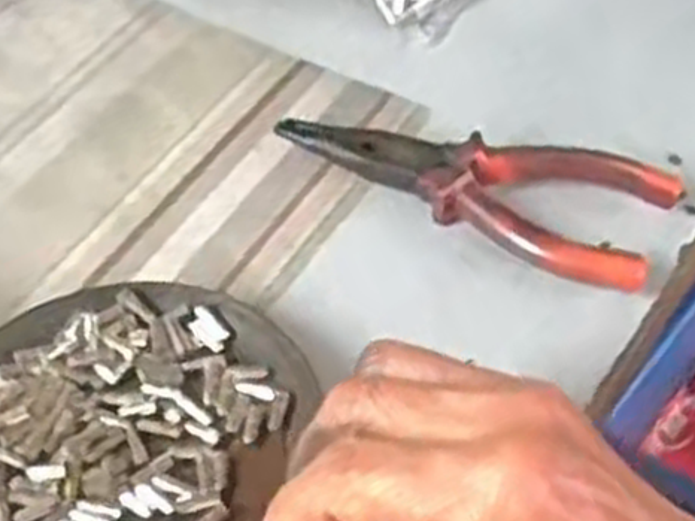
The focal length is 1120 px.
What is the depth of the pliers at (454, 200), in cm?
40.9
